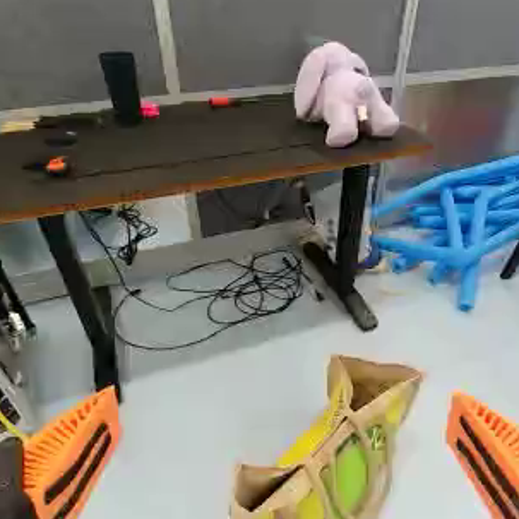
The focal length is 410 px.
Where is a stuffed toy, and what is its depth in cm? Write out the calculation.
Position in the image: (341, 96)
Edge pixels: (304, 120), (372, 78)
Span in the image = sqrt((372 - 304)^2 + (120 - 78)^2) = 80 px
True span: about 20.6 cm
Distance = focal length * true span / span in the image = 410 * 20.6 / 80 = 105.6 cm
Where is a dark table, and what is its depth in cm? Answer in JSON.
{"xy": [175, 165], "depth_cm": 91.4}
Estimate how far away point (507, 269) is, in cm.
165.9
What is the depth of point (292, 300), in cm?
155.6
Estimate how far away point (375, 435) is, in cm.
86.8
